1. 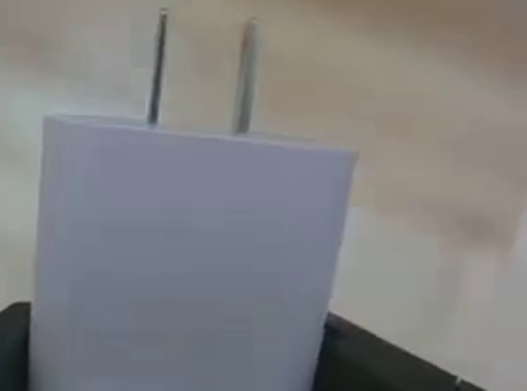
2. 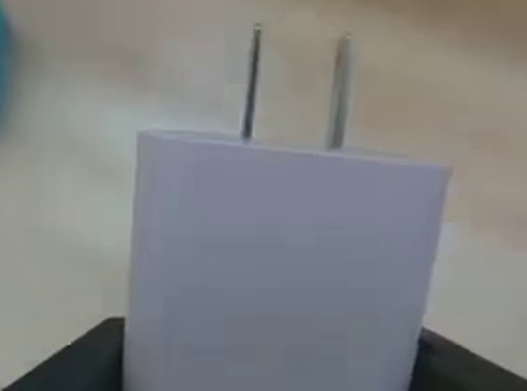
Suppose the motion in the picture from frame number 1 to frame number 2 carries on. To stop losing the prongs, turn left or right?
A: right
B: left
A
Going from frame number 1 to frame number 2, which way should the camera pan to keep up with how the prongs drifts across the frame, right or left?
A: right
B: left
A
